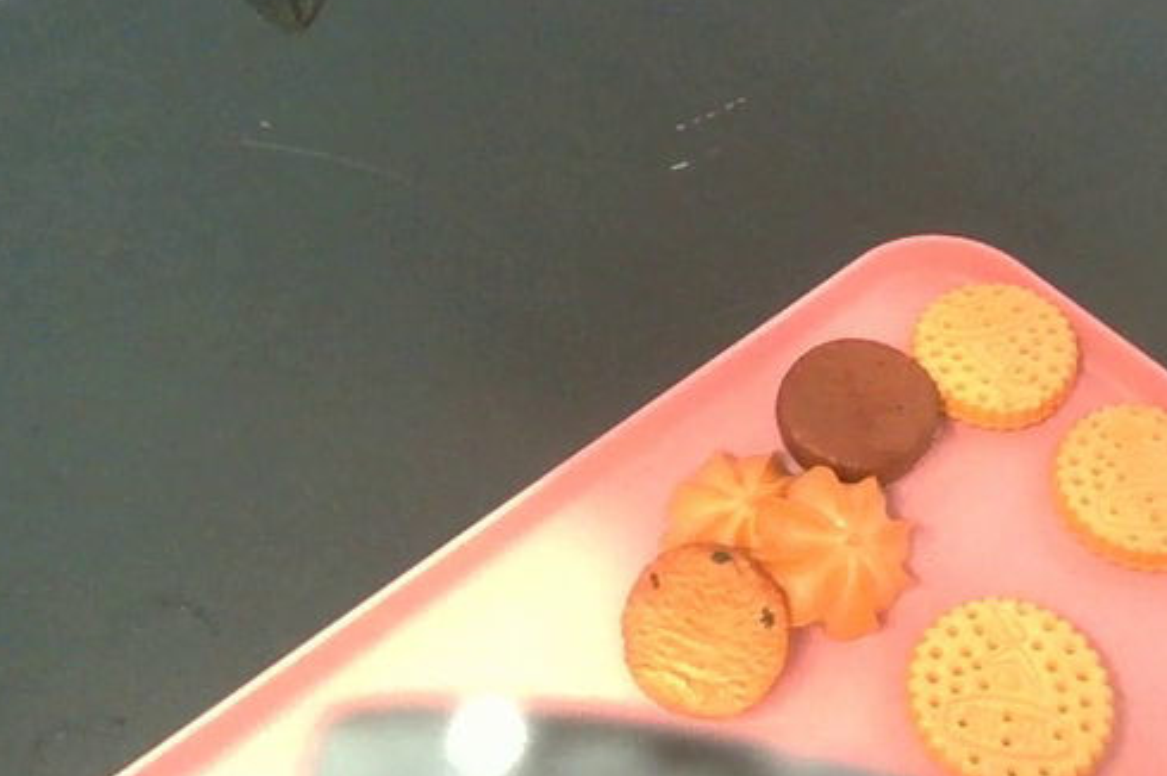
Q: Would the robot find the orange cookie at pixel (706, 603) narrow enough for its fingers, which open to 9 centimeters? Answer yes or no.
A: Yes.
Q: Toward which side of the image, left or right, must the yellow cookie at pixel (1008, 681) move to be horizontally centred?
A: left
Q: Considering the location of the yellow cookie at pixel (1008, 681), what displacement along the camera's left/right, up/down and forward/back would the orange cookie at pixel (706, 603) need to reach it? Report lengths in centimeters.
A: right by 7.1 / down by 1.6 / back by 0.9
